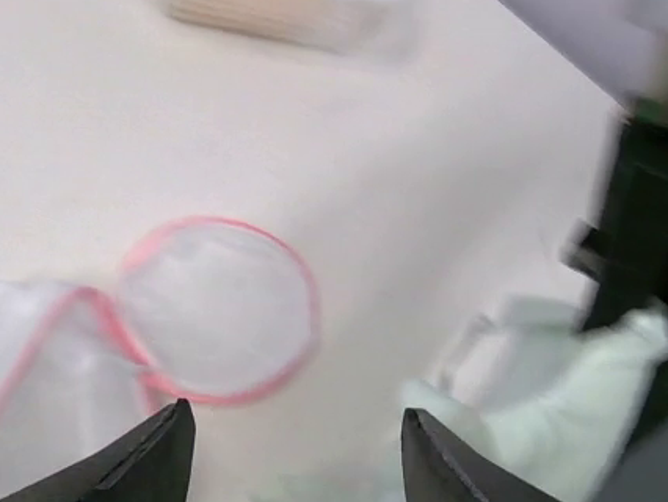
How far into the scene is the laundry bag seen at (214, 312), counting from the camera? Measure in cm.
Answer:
The laundry bag seen at (214, 312) sits 51.2 centimeters from the camera.
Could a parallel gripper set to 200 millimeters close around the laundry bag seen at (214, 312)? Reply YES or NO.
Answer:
YES
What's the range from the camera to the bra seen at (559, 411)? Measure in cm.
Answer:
The distance between the lens and the bra seen at (559, 411) is 18.2 centimeters.
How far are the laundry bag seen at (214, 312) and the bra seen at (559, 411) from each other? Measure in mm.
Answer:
From the laundry bag seen at (214, 312) to the bra seen at (559, 411) it is 369 millimeters.
